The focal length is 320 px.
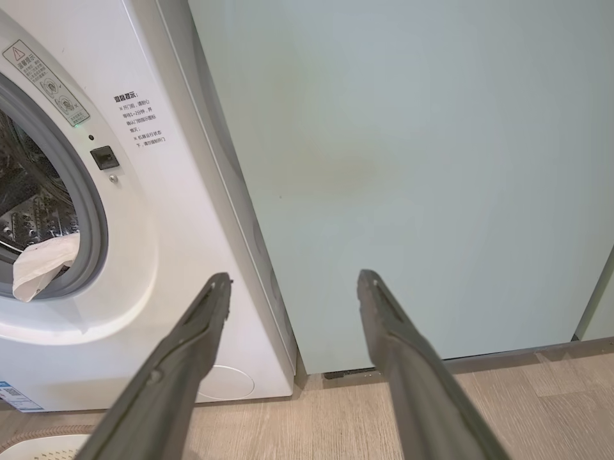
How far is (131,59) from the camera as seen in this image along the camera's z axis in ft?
0.806

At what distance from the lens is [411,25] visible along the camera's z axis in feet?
0.825

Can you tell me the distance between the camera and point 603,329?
0.469 metres

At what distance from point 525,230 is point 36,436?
2.397 ft

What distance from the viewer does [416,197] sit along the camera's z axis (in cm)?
33.5

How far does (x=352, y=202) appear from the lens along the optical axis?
33.5cm

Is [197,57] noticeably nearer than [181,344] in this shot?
No

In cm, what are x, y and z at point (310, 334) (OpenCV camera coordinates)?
(0.6, 15.2, 45.1)

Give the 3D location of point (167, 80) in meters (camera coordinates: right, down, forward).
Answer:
(-0.120, -0.129, 0.260)

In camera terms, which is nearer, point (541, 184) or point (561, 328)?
point (541, 184)

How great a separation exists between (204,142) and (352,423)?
1.613 ft

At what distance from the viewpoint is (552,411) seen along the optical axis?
18.96 inches

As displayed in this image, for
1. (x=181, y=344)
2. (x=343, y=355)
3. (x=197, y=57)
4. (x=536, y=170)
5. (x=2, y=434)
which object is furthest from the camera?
(x=2, y=434)

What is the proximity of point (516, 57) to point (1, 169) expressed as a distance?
2.764ft

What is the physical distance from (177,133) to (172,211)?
87 millimetres

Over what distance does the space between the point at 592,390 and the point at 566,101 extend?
478 millimetres

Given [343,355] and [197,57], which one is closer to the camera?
[197,57]

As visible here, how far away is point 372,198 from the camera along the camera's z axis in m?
0.334

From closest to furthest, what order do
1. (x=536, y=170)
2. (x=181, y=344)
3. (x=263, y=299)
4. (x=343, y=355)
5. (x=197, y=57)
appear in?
(x=181, y=344)
(x=197, y=57)
(x=536, y=170)
(x=263, y=299)
(x=343, y=355)

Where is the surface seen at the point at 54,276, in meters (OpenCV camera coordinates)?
(-0.356, 0.067, 0.415)

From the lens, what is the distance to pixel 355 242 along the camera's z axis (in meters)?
0.364

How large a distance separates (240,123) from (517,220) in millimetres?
318

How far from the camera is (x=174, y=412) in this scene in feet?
0.203
